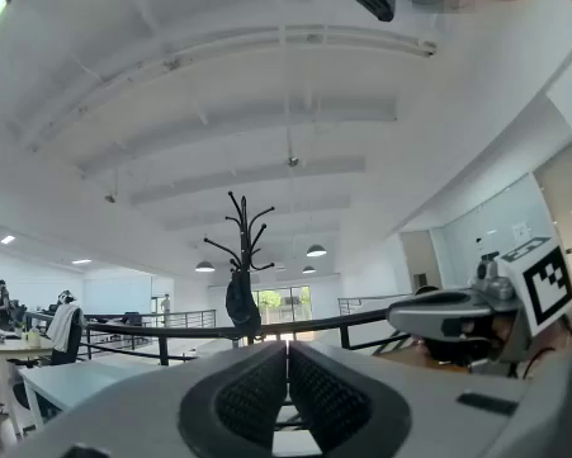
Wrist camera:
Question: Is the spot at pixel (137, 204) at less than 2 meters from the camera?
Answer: No

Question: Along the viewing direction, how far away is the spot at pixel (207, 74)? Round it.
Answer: 1.9 meters

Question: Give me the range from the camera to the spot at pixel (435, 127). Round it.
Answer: 1.9 meters

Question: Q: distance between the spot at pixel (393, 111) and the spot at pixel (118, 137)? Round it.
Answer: 4.3 meters

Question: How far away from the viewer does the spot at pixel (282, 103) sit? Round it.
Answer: 2.4 meters

